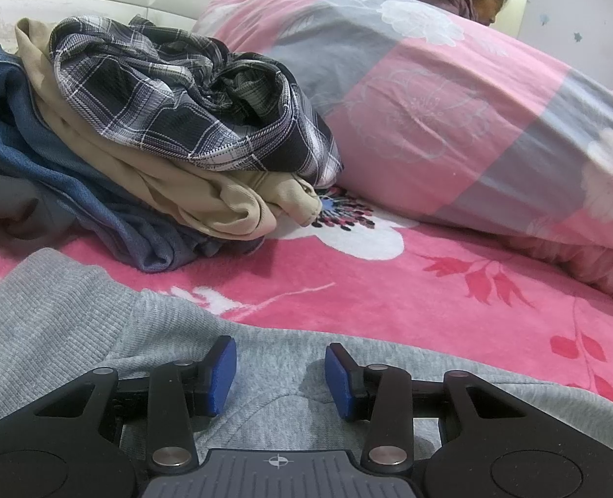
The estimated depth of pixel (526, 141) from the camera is 35.0 cm.
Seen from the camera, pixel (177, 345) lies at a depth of 13.3 cm.
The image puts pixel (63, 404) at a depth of 6.9 cm.
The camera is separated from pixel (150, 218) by 21.2 cm.
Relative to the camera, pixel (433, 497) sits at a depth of 4.9 cm.
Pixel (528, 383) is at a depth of 15.5 cm.
